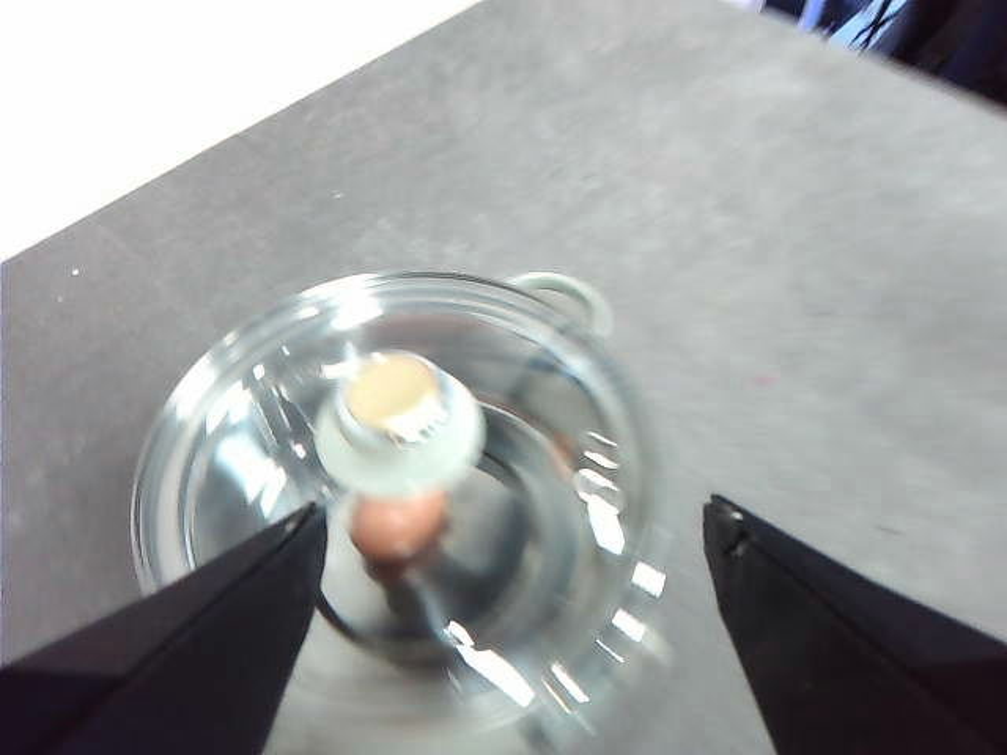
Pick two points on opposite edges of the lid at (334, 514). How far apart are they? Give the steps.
Actual size ~ 23.8 cm
Edge pixels: (132, 514), (663, 514)
Size in pixels = 663 - 132 = 531 px
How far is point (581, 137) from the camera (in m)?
0.69
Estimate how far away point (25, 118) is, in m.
0.55
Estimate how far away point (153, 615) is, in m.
0.09
